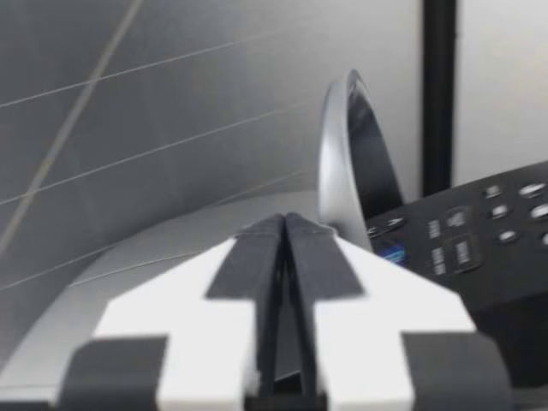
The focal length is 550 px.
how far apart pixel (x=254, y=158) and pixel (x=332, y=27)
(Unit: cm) About 9.4 cm
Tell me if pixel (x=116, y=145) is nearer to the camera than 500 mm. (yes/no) Yes
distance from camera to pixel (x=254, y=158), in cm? About 34.7 cm
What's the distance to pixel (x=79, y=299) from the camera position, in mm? About 271 mm
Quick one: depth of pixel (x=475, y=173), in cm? About 43.4 cm
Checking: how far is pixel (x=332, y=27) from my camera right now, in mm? About 338 mm
